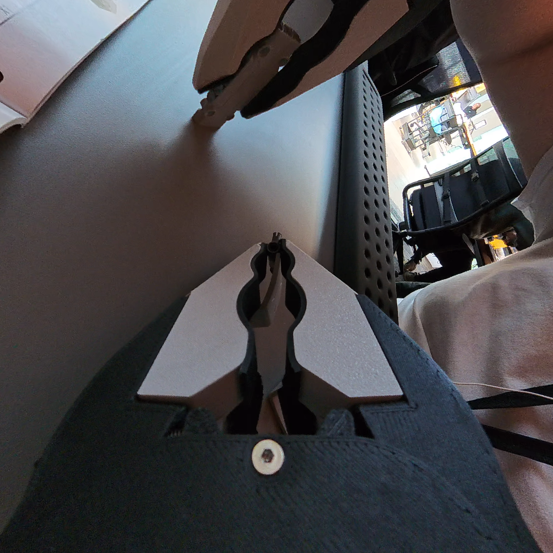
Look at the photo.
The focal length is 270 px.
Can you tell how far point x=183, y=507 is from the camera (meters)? 0.045 meters
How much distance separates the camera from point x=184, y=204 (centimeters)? 14.8 centimeters
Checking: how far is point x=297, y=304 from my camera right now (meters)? 0.103 meters
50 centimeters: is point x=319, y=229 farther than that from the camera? No
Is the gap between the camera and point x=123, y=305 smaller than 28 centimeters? Yes
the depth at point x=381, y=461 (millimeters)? 51 millimeters
